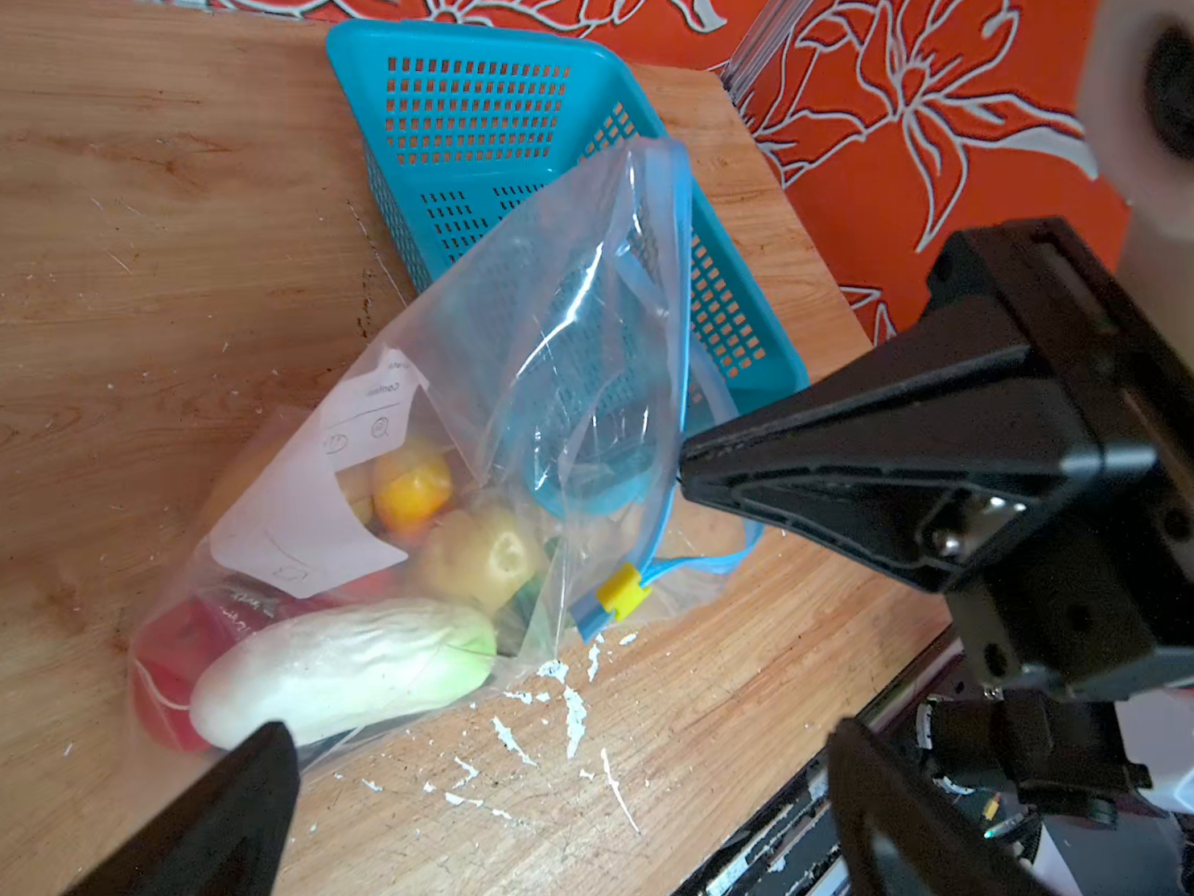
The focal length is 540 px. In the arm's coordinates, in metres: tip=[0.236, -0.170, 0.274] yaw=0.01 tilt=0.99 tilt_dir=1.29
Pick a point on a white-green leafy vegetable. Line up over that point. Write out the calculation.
White-green leafy vegetable: at (339, 669)
Where the gripper would land: (367, 735)
Offset right in the image ≈ -0.028 m
Offset up in the image ≈ 0.023 m
Image right, in the arm's axes = (cos(yaw), sin(yaw)) = (cos(0.01), sin(0.01)) = (1.000, 0.010)
Image up, in the arm's axes = (-sin(yaw), cos(yaw)) = (-0.010, 1.000)
Move = offset right * image right + offset up * image up = -0.028 * (1.000, 0.010) + 0.023 * (-0.010, 1.000) = (-0.028, 0.023) m
Goal = tip + move = (0.236, -0.170) + (-0.028, 0.023) = (0.208, -0.147) m
Length of the move = sqrt((-0.028)^2 + 0.023^2) = 0.036 m
Already lined up (within 0.02 m)? 0.036 >= 0.02, so no
